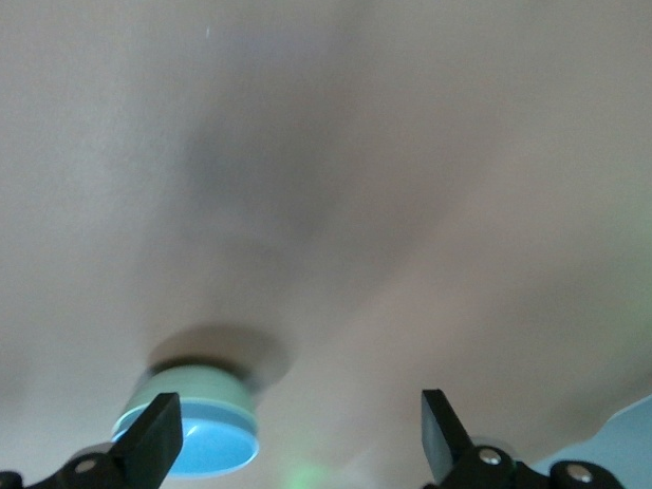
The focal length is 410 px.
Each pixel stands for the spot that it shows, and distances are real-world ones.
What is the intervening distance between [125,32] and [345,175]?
0.15 metres

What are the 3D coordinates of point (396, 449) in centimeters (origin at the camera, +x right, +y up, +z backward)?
(10.7, -31.0, -61.2)

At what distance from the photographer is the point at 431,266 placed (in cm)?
35.2

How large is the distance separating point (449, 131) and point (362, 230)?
0.317 ft

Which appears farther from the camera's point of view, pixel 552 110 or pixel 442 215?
pixel 442 215

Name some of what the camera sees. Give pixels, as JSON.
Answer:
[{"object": "blue bowl", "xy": [189, 448]}]

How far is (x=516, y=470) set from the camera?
0.10 meters

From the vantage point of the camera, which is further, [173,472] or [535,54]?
[173,472]

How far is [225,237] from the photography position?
0.31 metres

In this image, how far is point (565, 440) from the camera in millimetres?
667

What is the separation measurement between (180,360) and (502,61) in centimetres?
37.5

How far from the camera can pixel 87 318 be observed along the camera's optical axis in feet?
1.16

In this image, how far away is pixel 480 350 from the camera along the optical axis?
1.471 ft

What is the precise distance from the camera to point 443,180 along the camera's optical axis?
293mm

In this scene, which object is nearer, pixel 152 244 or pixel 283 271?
pixel 152 244

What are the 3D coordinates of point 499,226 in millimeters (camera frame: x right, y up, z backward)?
(140, 15, -328)

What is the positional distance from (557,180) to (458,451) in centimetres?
25.8

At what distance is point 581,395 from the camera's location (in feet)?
1.82
